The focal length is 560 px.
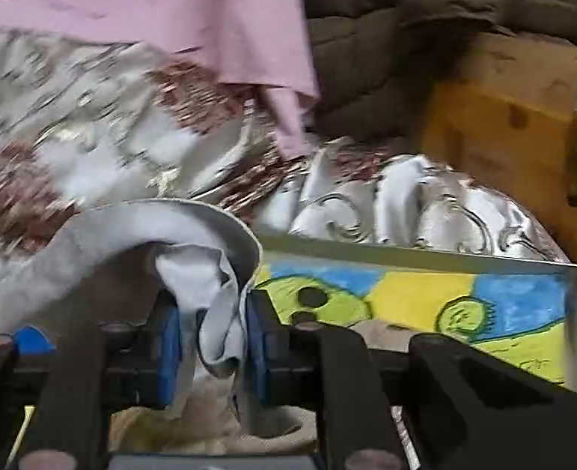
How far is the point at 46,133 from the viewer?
1.758 ft

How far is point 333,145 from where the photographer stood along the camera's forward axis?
70.3cm

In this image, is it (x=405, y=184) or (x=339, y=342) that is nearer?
(x=339, y=342)

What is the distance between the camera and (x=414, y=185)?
0.540 meters

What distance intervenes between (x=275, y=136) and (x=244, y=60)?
11.6 cm

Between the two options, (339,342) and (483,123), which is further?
(483,123)

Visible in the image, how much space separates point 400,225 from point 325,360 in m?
0.440

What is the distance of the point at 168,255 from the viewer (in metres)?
0.140

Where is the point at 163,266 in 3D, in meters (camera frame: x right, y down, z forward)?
(-0.031, 0.008, 0.138)

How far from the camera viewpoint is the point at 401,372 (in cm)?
9.5

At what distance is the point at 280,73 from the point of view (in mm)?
706

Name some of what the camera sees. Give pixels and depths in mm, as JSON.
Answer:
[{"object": "grey cloth", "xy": [146, 234], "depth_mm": 140}]

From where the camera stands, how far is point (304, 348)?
4.03 inches

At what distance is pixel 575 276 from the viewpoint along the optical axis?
34.2 centimetres

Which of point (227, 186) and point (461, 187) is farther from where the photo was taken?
point (227, 186)

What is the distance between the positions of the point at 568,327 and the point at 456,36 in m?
0.465

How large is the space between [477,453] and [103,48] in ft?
2.341

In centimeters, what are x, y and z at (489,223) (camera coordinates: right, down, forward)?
(17.8, -0.6, 46.9)
